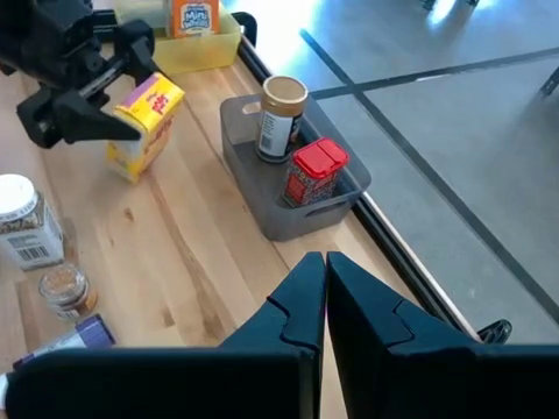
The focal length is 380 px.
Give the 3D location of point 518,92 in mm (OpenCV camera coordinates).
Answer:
(1653, -808, 2525)

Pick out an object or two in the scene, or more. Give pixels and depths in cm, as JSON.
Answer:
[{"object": "red can", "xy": [316, 172], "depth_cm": 45.2}, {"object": "gold-lidded jar", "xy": [280, 116], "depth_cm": 48.7}, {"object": "grey bin", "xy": [263, 199], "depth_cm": 44.5}]

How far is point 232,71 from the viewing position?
26.77 inches

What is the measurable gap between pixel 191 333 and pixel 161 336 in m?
0.030

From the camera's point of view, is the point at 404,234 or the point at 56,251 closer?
the point at 56,251

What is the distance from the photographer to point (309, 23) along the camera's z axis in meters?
2.596

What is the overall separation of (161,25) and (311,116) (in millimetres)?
362

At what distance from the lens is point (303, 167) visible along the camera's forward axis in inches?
17.98

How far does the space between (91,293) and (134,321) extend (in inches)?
2.03

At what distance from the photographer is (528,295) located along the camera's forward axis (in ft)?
5.090

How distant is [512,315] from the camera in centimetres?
147.7

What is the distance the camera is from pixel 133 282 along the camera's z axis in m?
0.425

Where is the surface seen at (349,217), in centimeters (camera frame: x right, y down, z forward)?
(9.9, 1.1, 52.8)

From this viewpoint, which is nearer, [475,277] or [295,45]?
[475,277]

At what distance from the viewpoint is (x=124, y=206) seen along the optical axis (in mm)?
479

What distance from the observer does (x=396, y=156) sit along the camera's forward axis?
1927 mm

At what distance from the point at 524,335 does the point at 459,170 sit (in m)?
0.870

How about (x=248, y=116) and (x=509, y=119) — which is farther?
(x=509, y=119)
